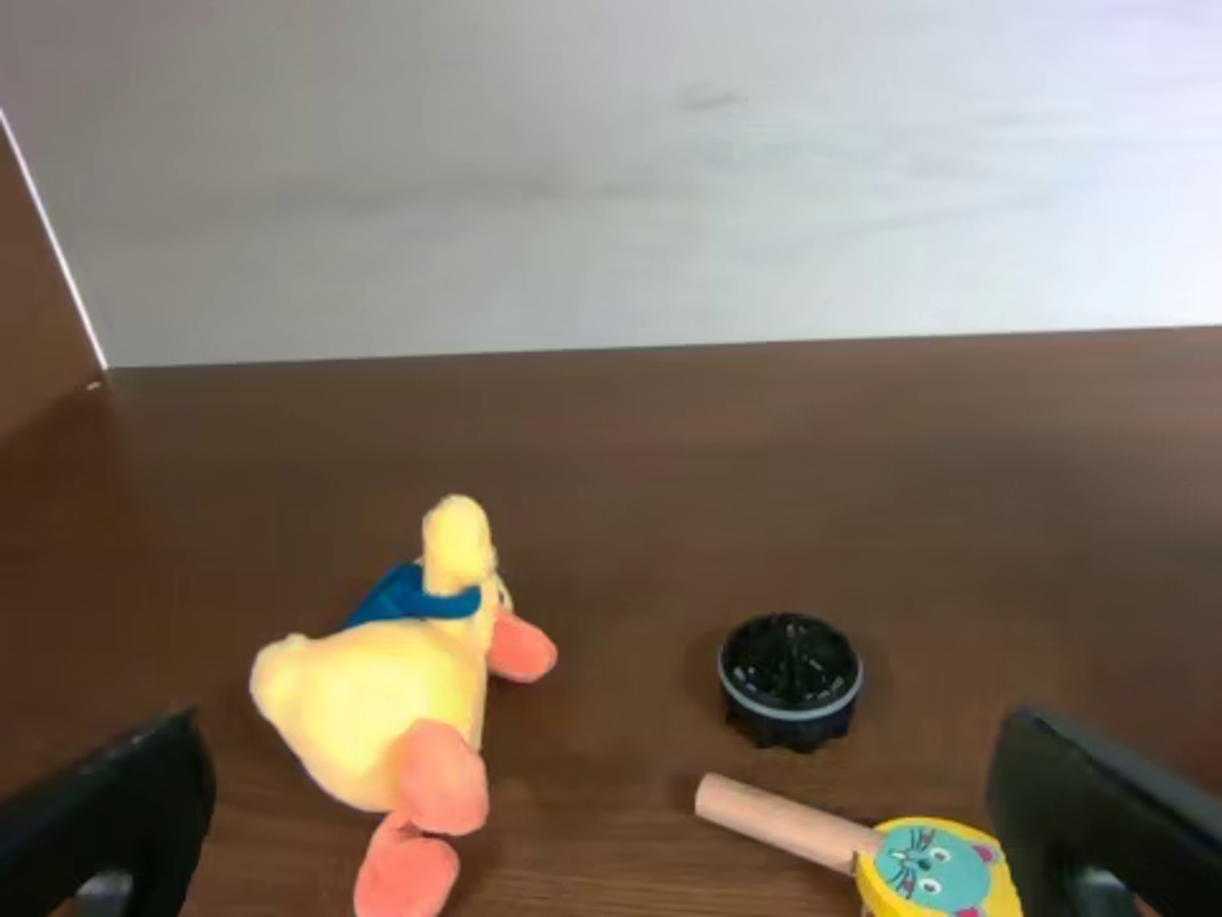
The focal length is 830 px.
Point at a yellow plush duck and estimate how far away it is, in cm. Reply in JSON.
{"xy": [367, 691], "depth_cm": 26.8}
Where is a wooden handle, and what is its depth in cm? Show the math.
Location: (798, 829)
Edges: (698, 795), (869, 855)
Apparent size = √((869 − 698)² + (855 − 795)²) = 181 px
True size ≈ 5.6 cm
Depth = focal length × true size / apparent size = 830 × 5.6 / 181 = 25.7 cm
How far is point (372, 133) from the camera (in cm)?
58.1
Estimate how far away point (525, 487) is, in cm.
47.5
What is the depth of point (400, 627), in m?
0.290
